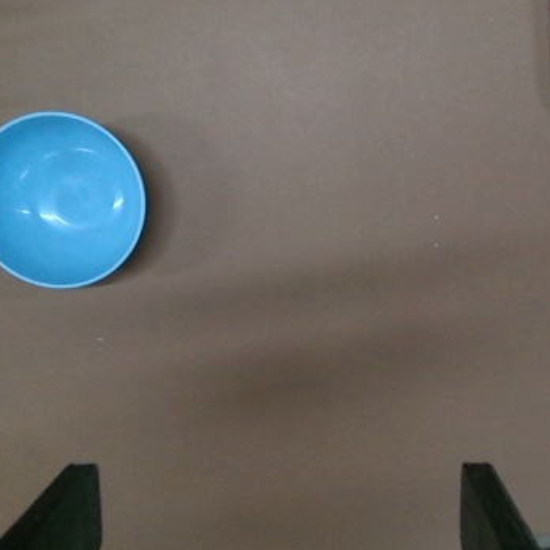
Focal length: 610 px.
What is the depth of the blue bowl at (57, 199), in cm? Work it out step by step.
Actual span ≈ 13.4 cm
Opposite edges: (56, 113), (56, 286)
Span in pixels = 286 − 113 = 173 px
Depth = focal length × actual span ÷ span in pixels = 610 × 13.4 ÷ 173 = 47.2 cm
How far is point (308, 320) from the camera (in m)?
0.53
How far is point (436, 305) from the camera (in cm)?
53.5
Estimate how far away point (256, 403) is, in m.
0.54
